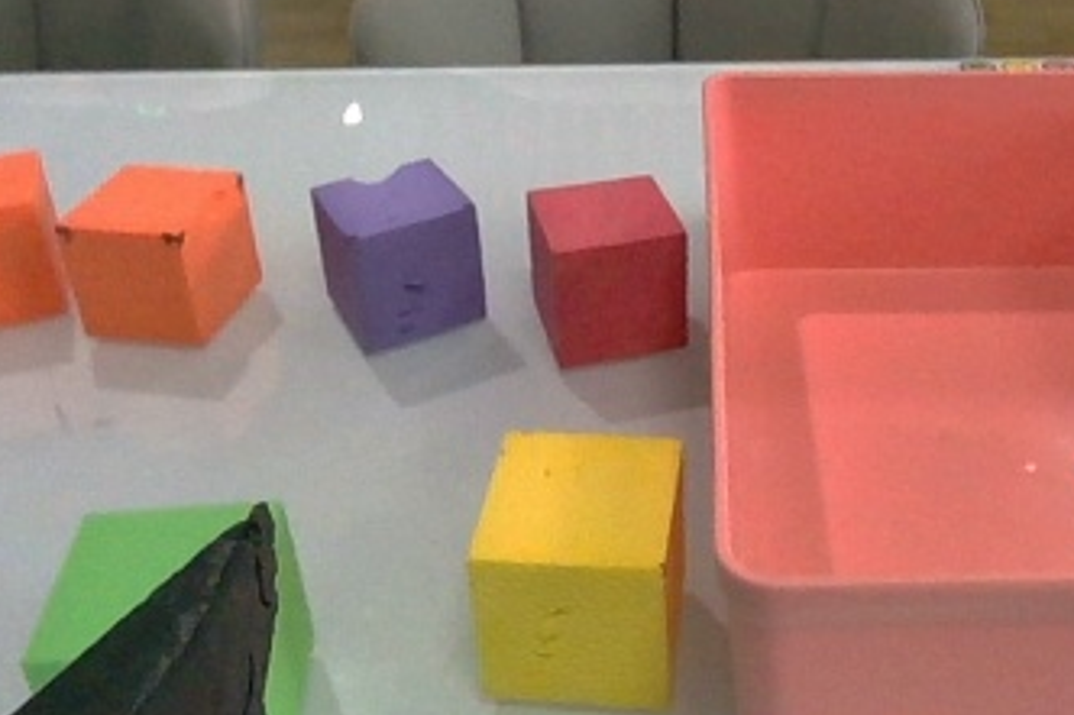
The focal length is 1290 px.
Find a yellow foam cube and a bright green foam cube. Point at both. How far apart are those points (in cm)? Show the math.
Yellow foam cube: pixel (580, 525), depth ≈ 39.1 cm
Bright green foam cube: pixel (127, 554), depth ≈ 38.1 cm
Gap in the image plane ≈ 13.4 cm
Depth gap = 39.1 - 38.1 = 1.0 cm
Total distance = √(gap in the image plane² + depth gap²) = √(13.4² + 1.0²) = 13.4 cm
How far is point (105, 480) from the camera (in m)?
0.511
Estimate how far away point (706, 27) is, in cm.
107.2
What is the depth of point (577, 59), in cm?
107.6
